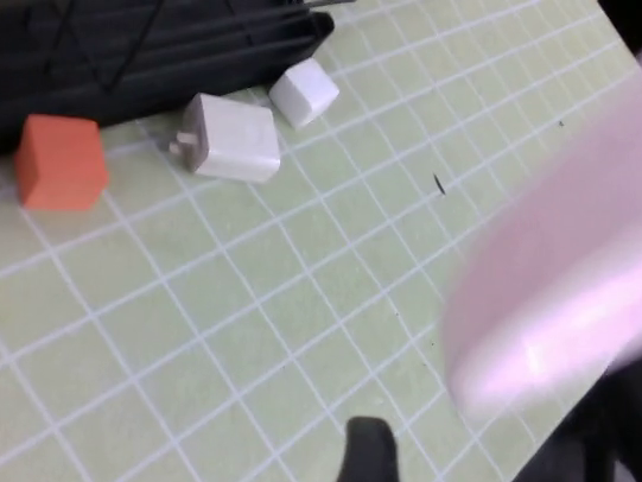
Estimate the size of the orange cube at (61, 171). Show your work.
Actual span ≈ 5.0 cm
Endpoints: (61, 116), (61, 210)
Span in pixels = 210 - 116 = 94 px
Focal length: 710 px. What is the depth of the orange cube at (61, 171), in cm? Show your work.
Depth = focal length · actual span / span in pixels = 710 · 5.0 / 94 = 37.8 cm
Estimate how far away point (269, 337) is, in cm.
43.9
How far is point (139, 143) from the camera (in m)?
0.441
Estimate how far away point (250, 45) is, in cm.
48.6
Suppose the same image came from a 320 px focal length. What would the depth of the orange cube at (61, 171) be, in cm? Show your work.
Depth = focal length · actual span / span in pixels = 320 · 5.0 / 94 = 17.0 cm
